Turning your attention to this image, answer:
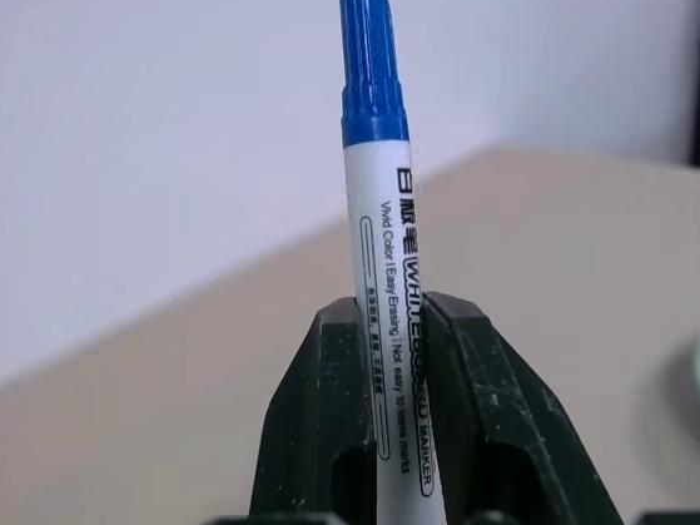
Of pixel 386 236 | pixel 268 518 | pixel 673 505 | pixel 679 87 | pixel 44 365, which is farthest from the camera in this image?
pixel 679 87

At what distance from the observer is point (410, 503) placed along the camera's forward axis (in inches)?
3.63

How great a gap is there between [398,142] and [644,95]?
0.996 m

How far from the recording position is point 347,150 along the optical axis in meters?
0.095

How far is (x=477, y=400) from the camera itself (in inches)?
2.58

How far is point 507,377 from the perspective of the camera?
0.227 ft

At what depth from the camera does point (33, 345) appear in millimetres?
466

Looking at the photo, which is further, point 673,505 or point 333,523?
point 673,505

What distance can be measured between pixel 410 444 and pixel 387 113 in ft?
0.203

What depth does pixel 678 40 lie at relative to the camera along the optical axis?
894 millimetres

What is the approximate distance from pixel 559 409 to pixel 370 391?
0.025 meters

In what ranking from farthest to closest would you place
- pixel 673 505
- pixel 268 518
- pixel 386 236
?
pixel 673 505
pixel 386 236
pixel 268 518

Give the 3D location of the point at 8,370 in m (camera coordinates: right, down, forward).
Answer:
(-0.325, 0.103, 0.458)

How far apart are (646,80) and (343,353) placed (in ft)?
3.367

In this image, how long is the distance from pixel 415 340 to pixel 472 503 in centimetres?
3.2

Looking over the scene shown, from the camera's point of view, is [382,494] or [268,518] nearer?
[268,518]

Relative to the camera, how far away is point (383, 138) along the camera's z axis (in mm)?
92

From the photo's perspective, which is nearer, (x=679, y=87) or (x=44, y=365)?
(x=44, y=365)

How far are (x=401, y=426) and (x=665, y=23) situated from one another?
3.436 feet

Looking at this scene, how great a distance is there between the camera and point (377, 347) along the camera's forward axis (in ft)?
0.299

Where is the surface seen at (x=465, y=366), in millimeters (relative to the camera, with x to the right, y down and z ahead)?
(16, 15, 71)

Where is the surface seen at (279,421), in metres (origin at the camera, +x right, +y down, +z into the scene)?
(-0.009, 0.021, 0.065)

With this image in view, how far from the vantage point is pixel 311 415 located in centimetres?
6.4
